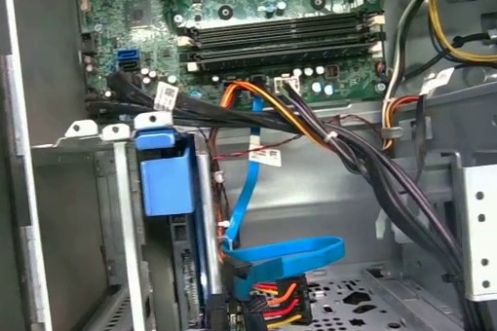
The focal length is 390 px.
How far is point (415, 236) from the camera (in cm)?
20.9
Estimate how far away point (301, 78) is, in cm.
31.0
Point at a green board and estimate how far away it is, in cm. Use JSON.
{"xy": [126, 18], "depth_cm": 31.6}
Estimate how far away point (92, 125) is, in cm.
17.9
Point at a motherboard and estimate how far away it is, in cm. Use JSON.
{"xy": [193, 8], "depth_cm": 31.4}
